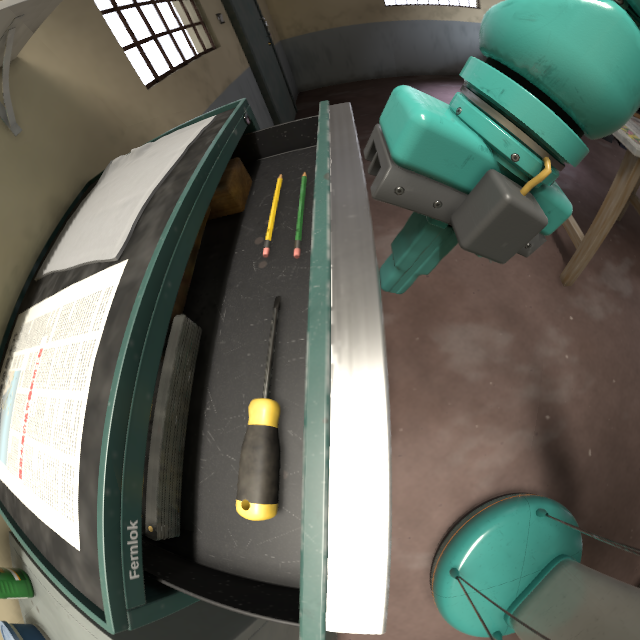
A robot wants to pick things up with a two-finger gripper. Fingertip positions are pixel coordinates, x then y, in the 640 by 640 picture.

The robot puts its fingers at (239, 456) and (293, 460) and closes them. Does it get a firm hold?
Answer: Yes

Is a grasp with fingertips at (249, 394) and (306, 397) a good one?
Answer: No

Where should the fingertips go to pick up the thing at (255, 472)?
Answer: [[232, 491], [296, 428]]

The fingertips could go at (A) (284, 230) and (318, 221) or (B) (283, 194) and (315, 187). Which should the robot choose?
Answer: A

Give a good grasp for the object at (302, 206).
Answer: [[288, 218], [315, 213]]

